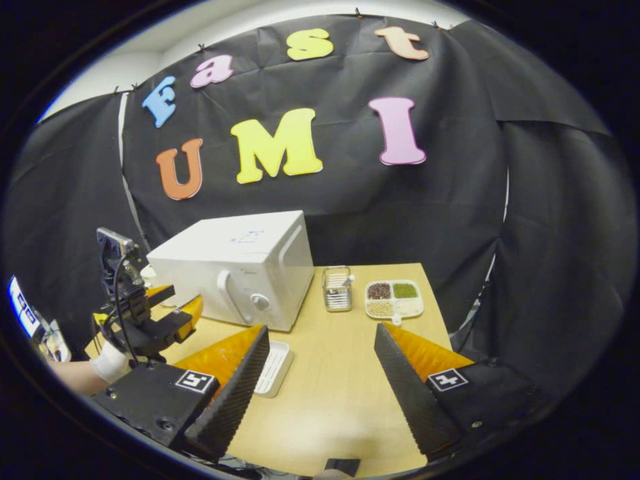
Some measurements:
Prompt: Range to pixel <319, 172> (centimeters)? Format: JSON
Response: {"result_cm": 75.2}

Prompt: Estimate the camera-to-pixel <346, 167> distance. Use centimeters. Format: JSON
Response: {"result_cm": 72.2}

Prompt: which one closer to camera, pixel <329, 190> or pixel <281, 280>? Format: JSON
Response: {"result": "pixel <281, 280>"}

